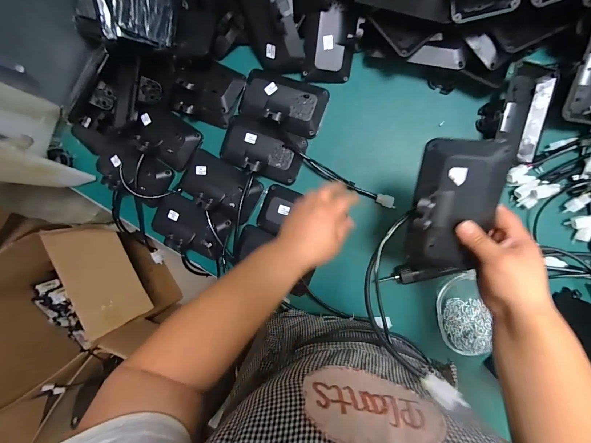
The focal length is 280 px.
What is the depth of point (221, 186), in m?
0.511
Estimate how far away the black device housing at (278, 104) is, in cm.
49.9
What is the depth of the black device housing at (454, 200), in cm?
32.6
